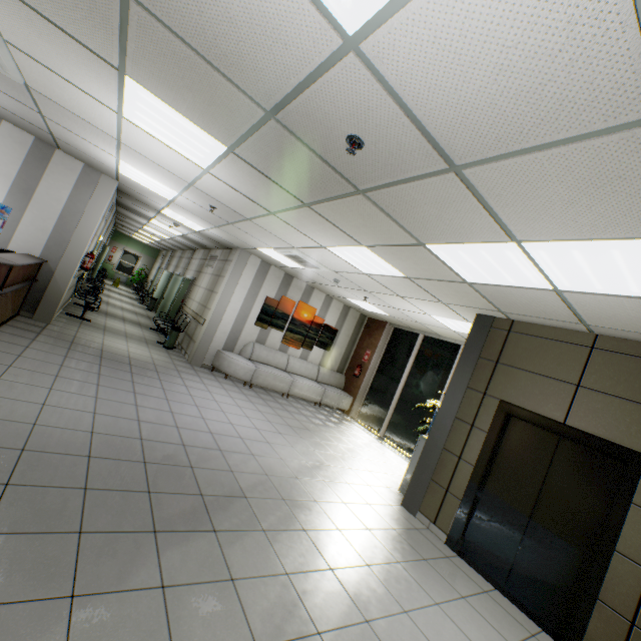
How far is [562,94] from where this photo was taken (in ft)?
4.62

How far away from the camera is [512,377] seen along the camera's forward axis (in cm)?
450

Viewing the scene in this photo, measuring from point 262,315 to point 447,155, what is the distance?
7477mm

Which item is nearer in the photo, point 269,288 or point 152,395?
point 152,395

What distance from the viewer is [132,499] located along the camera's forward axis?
2748mm

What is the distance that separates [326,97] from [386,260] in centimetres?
278

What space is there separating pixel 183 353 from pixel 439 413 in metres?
7.04

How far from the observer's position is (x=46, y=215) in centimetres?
633

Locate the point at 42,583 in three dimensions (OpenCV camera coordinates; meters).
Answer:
(-1.58, 1.49, 1.82)

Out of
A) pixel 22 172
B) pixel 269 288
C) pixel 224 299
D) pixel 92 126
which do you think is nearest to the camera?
pixel 92 126

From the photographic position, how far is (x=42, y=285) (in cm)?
648

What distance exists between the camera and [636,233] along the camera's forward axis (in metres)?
2.04

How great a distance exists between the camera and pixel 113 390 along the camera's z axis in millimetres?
4758

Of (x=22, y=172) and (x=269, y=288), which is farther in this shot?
(x=269, y=288)

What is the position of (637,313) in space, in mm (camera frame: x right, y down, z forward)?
(3006, -62, 3039)

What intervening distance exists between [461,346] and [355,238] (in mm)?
5494

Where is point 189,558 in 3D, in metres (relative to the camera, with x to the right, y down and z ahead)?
(-0.98, 1.78, 2.40)

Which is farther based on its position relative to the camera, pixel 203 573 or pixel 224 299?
pixel 224 299

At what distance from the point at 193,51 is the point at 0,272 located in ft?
13.7

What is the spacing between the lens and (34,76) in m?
3.47

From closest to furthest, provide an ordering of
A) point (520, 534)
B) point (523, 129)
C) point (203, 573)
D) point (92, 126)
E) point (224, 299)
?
1. point (523, 129)
2. point (203, 573)
3. point (520, 534)
4. point (92, 126)
5. point (224, 299)

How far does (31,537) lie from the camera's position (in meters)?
2.05

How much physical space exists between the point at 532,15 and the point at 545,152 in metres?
0.73
